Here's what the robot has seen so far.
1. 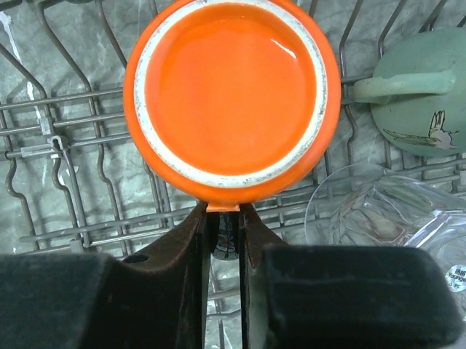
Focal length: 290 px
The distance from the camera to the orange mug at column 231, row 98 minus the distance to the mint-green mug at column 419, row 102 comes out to -57 millimeters.
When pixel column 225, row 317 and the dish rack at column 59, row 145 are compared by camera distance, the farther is pixel column 225, row 317.
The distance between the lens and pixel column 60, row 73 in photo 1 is 189 millimeters.
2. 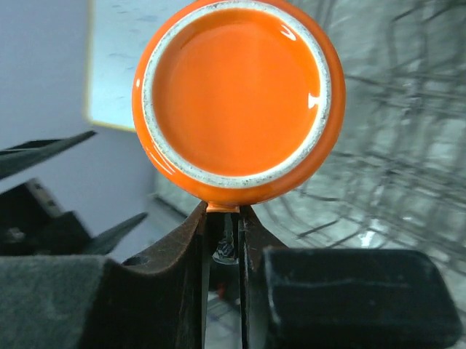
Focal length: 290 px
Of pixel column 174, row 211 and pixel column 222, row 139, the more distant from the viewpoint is pixel column 174, row 211.
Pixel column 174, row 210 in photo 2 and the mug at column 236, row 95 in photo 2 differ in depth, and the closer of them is the mug at column 236, row 95 in photo 2.
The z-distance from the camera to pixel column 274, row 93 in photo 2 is 108 millimeters.
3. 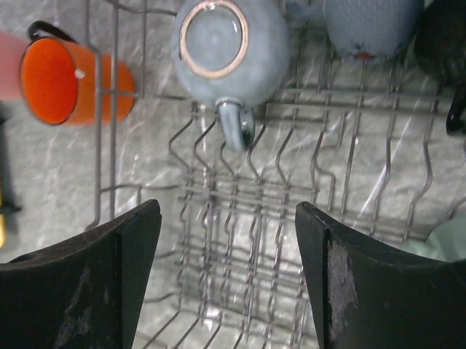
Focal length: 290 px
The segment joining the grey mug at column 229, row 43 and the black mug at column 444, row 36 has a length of 144 millimeters.
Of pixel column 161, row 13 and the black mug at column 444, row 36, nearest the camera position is the black mug at column 444, row 36.
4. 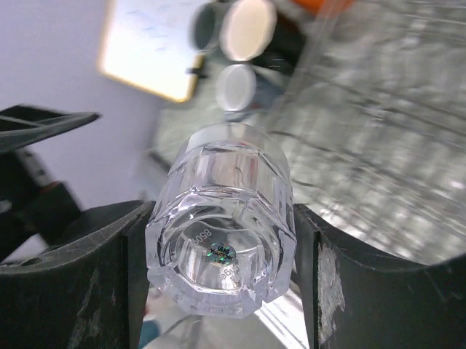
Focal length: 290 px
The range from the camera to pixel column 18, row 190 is 244 millimeters.
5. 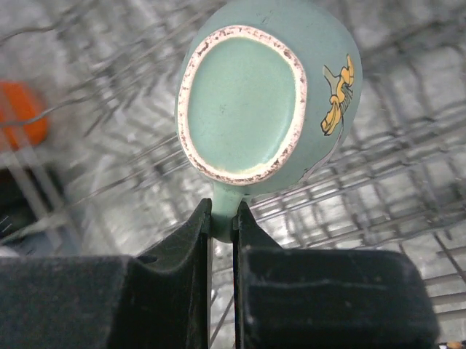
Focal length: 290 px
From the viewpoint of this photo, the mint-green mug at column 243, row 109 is 102 millimeters away.
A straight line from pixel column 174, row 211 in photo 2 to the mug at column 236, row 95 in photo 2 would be 575 millimeters long.
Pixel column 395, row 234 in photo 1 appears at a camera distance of 133 millimeters.
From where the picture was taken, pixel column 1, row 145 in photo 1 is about 193 millimeters away.
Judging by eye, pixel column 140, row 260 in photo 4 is 107 millimeters from the camera.
